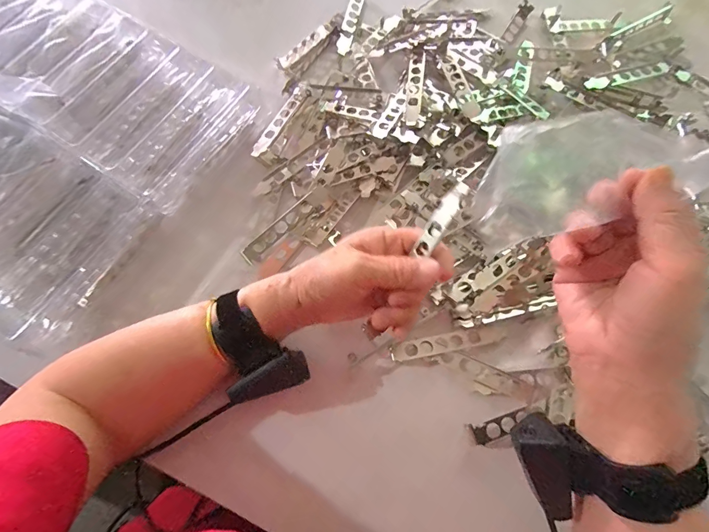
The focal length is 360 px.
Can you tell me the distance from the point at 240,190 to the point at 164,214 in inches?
3.29

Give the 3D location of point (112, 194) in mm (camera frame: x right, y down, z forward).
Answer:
(-265, -79, 392)

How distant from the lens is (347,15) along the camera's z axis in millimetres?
500

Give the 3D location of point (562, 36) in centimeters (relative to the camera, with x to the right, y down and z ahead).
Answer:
(27.4, -30.2, 47.0)

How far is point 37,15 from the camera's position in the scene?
1.437 feet

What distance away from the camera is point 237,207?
41.0 cm

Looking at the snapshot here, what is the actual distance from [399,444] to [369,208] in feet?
0.80

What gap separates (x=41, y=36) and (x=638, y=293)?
0.65 metres

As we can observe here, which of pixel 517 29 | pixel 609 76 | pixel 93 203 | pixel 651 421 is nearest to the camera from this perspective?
pixel 651 421

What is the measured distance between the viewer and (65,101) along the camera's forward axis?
0.40 metres

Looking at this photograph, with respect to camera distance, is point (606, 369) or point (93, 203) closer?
point (606, 369)

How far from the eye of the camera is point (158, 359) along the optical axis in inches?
11.71

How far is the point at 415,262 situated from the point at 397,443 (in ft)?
0.59

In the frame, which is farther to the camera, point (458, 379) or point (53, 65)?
point (53, 65)

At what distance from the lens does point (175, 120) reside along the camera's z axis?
0.40 meters

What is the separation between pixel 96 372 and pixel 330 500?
0.23 m

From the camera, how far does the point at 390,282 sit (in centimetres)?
27.6

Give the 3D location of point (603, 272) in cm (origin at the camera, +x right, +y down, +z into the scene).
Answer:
(17.6, 0.5, 25.2)

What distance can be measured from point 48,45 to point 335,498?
23.46 inches

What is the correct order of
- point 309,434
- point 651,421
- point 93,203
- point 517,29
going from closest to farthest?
point 651,421 < point 309,434 < point 93,203 < point 517,29

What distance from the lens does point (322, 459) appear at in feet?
1.10

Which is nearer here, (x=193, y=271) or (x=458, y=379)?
(x=458, y=379)

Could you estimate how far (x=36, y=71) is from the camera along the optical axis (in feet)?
1.33
